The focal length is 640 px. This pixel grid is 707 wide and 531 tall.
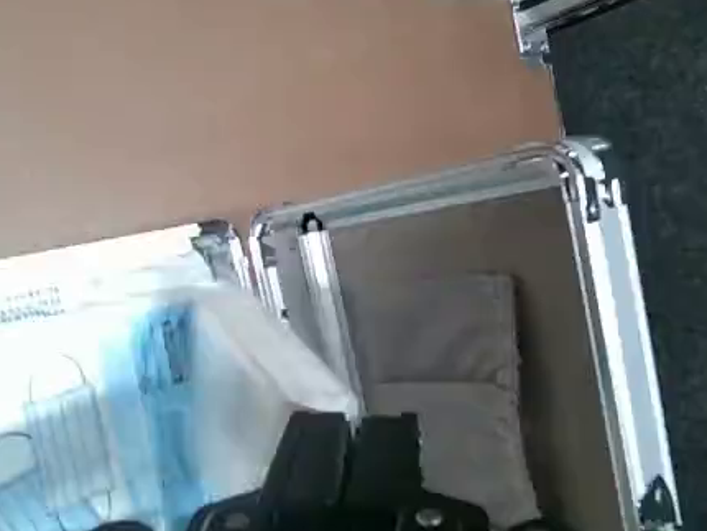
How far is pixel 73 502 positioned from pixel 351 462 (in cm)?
18.5

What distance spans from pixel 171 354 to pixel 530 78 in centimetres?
49.1

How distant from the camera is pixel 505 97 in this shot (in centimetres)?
60.4

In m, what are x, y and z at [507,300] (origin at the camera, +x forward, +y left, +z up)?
(0.230, -0.056, -0.013)

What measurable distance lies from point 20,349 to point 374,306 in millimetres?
142

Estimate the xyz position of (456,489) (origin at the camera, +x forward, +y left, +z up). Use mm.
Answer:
(266, -43, -93)

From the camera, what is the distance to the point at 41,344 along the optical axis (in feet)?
0.837

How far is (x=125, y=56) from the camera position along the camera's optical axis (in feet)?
1.260

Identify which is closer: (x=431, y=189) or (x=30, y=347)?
(x=431, y=189)

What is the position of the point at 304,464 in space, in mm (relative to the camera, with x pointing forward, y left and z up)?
(124, 9, -38)

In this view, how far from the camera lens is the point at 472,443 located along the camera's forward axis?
25.3cm

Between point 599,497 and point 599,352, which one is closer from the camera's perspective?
point 599,352

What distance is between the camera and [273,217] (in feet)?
0.944

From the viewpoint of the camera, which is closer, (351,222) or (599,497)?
(599,497)

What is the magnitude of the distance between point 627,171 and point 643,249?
8.7 centimetres

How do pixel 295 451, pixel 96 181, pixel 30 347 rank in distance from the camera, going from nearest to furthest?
pixel 295 451 < pixel 30 347 < pixel 96 181

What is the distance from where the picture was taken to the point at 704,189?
0.617 metres

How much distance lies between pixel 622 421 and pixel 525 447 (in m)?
0.058

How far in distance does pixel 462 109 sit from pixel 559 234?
380mm

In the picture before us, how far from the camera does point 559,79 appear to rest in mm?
696

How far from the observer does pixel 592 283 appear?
17.7cm

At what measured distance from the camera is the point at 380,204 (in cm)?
26.5

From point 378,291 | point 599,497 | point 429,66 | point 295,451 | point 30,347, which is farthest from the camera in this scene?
point 429,66
